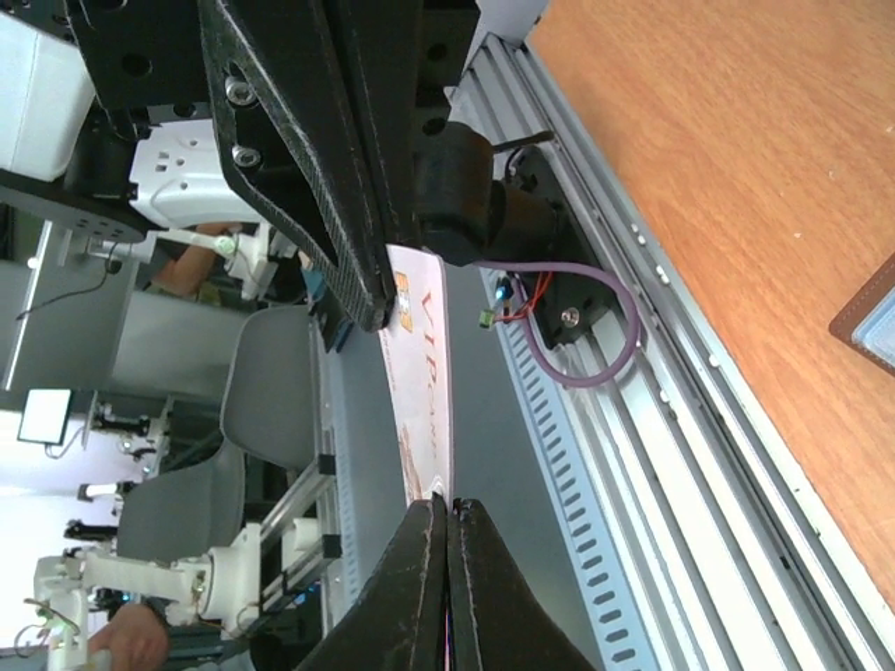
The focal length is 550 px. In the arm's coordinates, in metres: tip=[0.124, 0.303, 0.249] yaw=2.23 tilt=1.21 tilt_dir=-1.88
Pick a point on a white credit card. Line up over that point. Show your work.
White credit card: at (414, 336)
Spot straight below the gripper: right of the picture
Offset right in the picture ≈ -0.001 m
Offset up in the picture ≈ 0.035 m
Picture right, in the arm's axes = (cos(yaw), sin(yaw)) = (cos(2.23), sin(2.23)) = (-0.612, 0.790)
Picture up, in the arm's axes = (-sin(yaw), cos(yaw)) = (-0.790, -0.612)
Move = offset right × picture right + offset up × picture up = -0.001 × (-0.612, 0.790) + 0.035 × (-0.790, -0.612) = (-0.027, -0.022) m
Goal = tip + move = (0.124, 0.303) + (-0.027, -0.022) = (0.097, 0.281) m
Length of the move = √((-0.027)² + (-0.022)²) = 0.035 m
Lined up before moving (within 0.02 m)? 0.035 ≥ 0.02, so no
